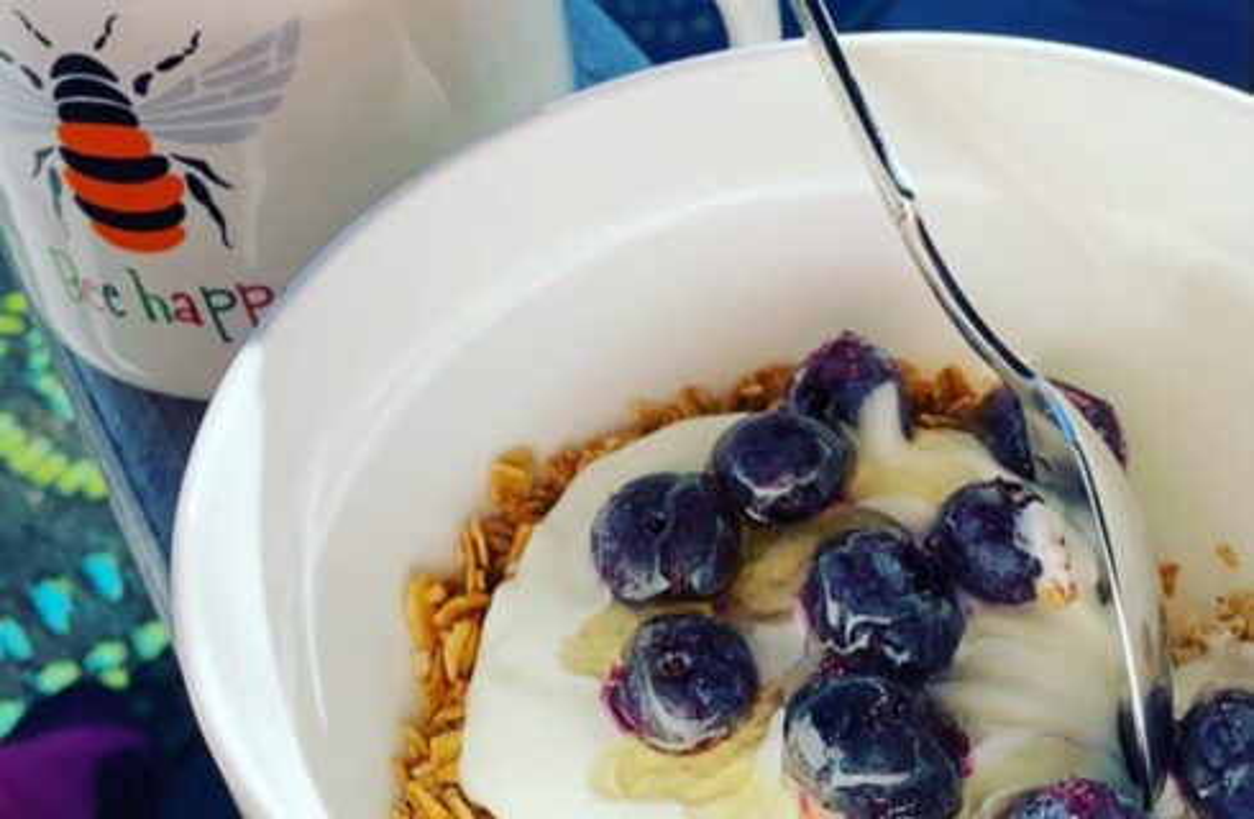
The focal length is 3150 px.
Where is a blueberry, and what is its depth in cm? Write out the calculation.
Location: (881, 605)
Edge pixels: (817, 556), (950, 661)
Apparent size = sqrt((950 - 817)^2 + (661 - 556)^2) = 169 px
Actual size ≈ 1.5 cm
Distance = focal length * actual size / apparent size = 3150 * 1.5 / 169 = 28.0 cm
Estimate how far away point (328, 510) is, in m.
0.280
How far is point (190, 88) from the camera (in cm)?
28.4
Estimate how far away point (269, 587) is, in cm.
26.9
